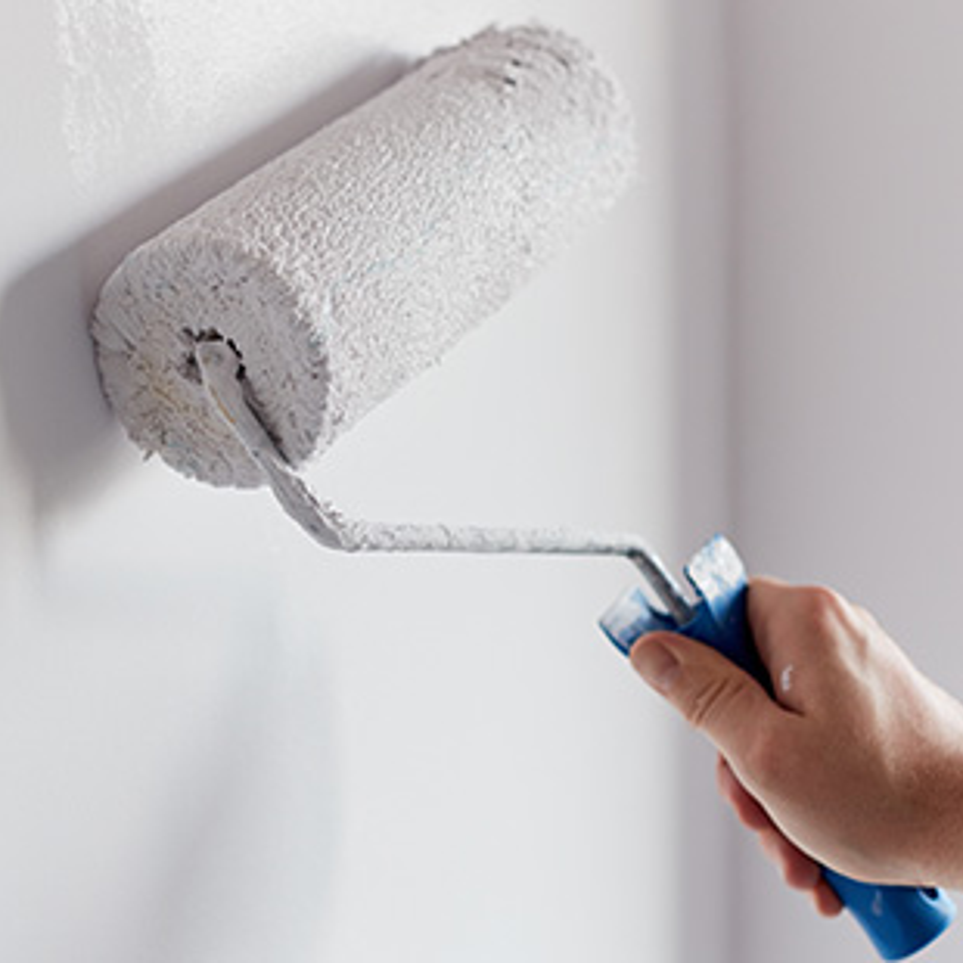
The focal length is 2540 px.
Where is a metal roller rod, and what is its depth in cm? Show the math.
Pixel: (405, 532)
Endpoints: (206, 389), (691, 613)
Size in the image = sqrt((691 - 206)^2 + (613 - 389)^2) = 534 px
True size: about 19.6 cm
Distance from the camera = focal length * true size / size in the image = 2540 * 19.6 / 534 = 93.2 cm
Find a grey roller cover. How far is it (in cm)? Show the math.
Pixel: (361, 246)
Endpoints: (119, 414), (610, 79)
Size in the image = sqrt((610 - 119)^2 + (414 - 79)^2) = 594 px
True size: about 22.2 cm
Distance from the camera = focal length * true size / size in the image = 2540 * 22.2 / 594 = 94.9 cm
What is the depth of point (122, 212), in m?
0.95
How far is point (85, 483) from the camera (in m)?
0.95
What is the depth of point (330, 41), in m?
1.05
